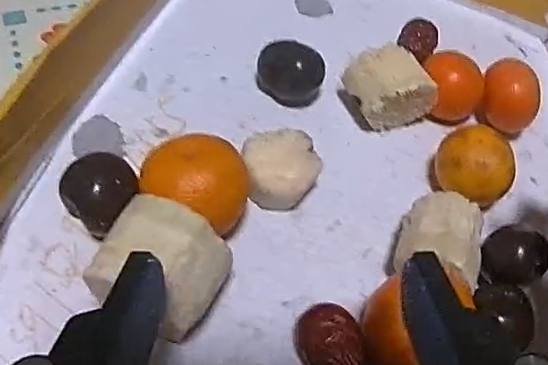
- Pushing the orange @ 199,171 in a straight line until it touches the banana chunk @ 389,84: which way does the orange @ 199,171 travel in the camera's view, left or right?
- Right
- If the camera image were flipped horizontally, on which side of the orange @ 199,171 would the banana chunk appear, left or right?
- Left
